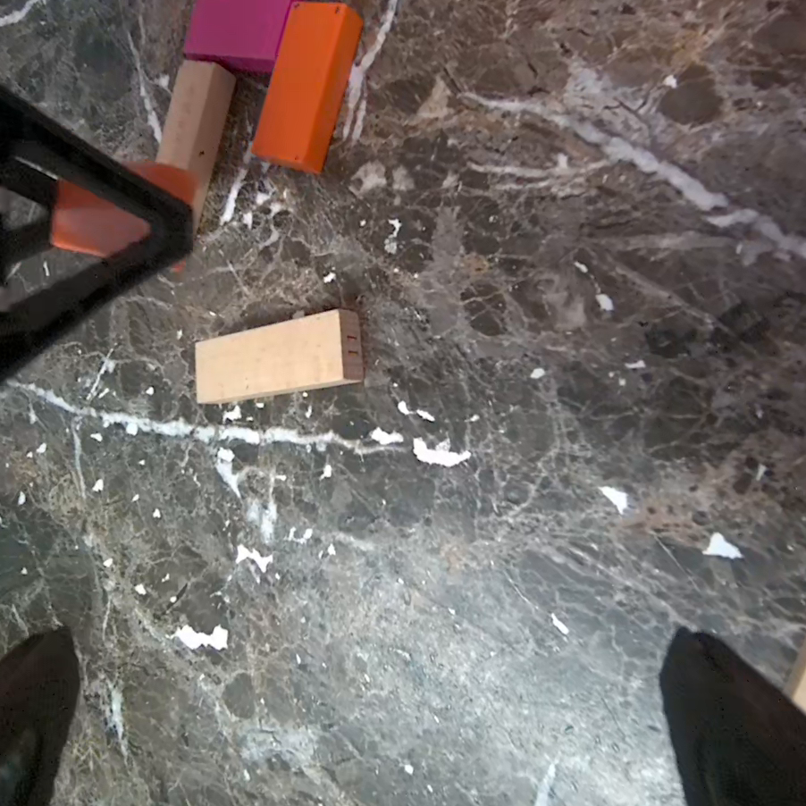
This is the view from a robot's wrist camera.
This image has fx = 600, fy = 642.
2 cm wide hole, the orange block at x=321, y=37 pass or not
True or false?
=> False
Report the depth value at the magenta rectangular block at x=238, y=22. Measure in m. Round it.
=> Its depth is about 0.26 m.
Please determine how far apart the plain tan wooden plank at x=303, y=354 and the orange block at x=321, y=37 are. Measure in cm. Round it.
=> It comes to 12 cm.
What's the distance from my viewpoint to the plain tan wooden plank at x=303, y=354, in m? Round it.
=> Depth: 0.23 m.
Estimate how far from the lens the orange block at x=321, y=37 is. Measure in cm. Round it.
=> I'd estimate 24 cm.
